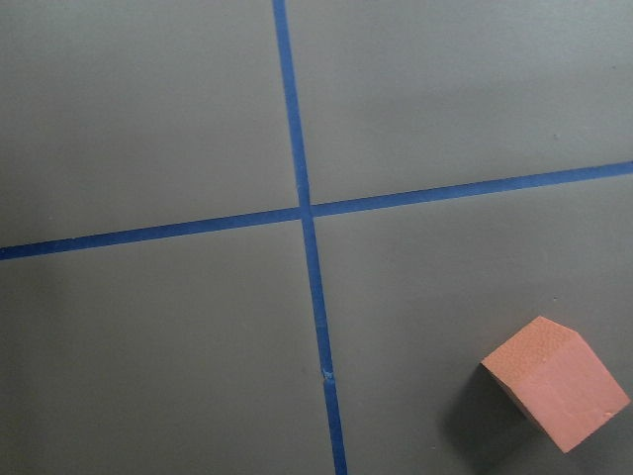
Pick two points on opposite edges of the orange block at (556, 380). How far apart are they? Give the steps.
Physical size: about 6.1 cm
Edges: (522, 409), (592, 351)
Size in the image = sqrt((592 - 522)^2 + (409 - 351)^2) = 91 px
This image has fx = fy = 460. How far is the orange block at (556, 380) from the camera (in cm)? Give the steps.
Depth = focal length * physical size / size in the image = 460 * 6.1 / 91 = 30.8 cm
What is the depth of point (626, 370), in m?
0.369
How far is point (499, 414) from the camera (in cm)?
37.1
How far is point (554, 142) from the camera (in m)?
0.365
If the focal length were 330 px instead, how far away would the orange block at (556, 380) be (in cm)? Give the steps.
Depth = focal length * physical size / size in the image = 330 * 6.1 / 91 = 22.1 cm
